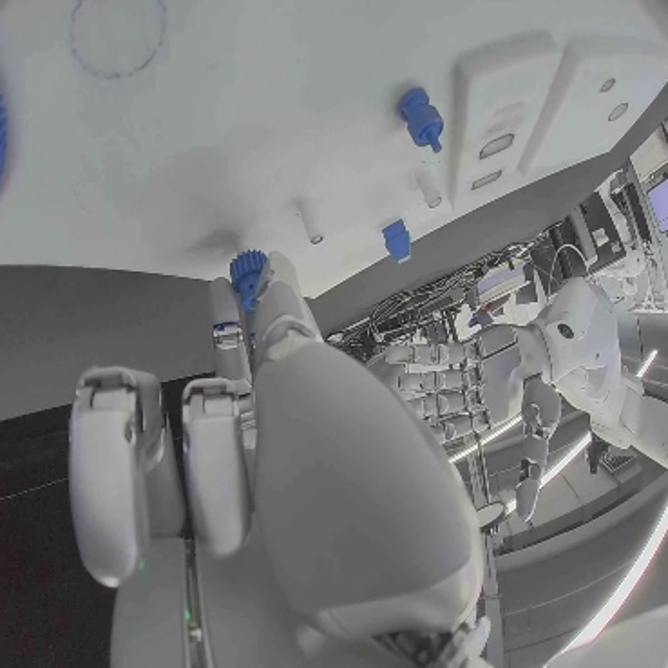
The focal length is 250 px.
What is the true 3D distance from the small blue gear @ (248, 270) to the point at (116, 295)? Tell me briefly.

Close to 8.5 cm.

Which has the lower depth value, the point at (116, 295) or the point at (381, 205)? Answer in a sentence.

The point at (116, 295) is nearer the lens.

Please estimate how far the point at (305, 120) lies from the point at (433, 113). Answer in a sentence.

The distance is about 4.9 cm.

